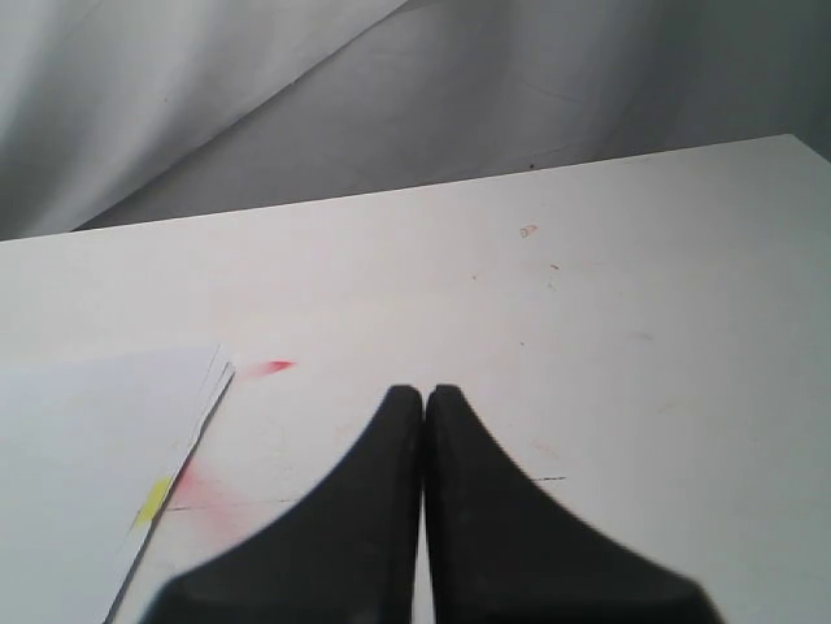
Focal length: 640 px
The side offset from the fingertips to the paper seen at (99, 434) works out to 20 centimeters left.
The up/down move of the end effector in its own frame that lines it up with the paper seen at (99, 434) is 16 centimeters down.
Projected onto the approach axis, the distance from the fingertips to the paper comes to 26 centimeters.
